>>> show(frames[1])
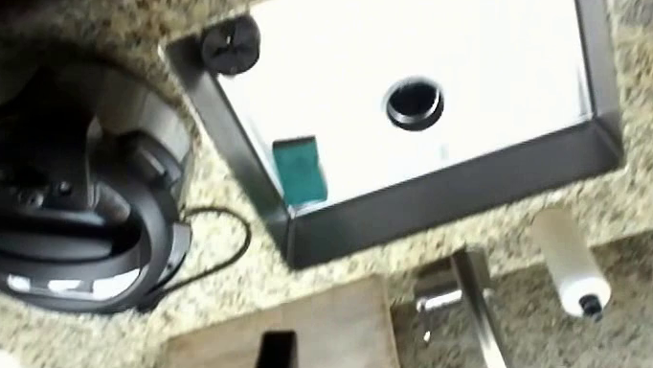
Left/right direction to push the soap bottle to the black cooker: left.
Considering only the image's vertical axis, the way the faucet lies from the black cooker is down.
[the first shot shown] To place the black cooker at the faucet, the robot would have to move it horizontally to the right in the image.
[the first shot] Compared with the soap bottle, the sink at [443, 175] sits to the left in the photo.
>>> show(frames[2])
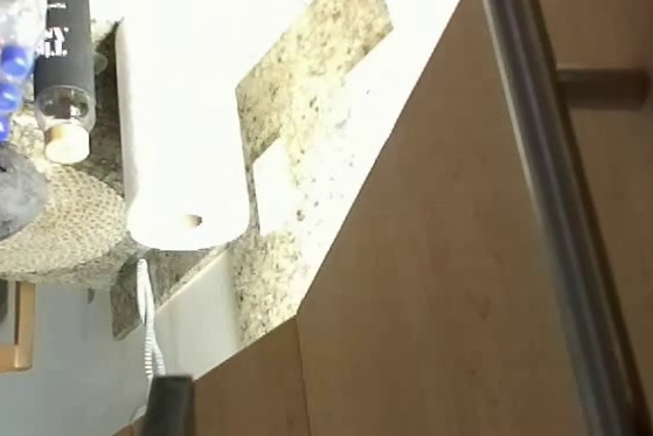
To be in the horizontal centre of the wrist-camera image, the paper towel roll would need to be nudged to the right.
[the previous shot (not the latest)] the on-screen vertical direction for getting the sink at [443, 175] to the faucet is down
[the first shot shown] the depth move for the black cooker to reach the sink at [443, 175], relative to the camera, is farther
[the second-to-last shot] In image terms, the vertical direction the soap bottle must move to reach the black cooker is up.
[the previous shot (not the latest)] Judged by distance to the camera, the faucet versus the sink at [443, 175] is closer.
